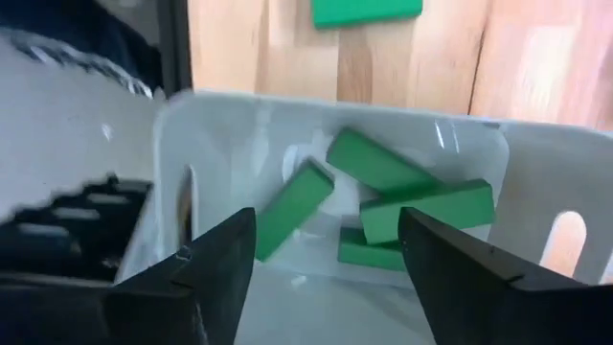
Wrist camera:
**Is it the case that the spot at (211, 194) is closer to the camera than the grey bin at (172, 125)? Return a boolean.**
False

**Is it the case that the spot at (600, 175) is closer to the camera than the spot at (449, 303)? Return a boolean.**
False

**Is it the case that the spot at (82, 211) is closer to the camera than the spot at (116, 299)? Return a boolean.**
False

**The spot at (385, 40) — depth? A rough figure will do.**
The distance from the camera to the spot at (385, 40) is 0.19 meters.

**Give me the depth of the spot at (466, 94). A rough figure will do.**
The distance between the lens and the spot at (466, 94) is 0.19 meters.

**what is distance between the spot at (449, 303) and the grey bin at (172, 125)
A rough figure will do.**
The actual distance between the spot at (449, 303) and the grey bin at (172, 125) is close to 0.12 meters.

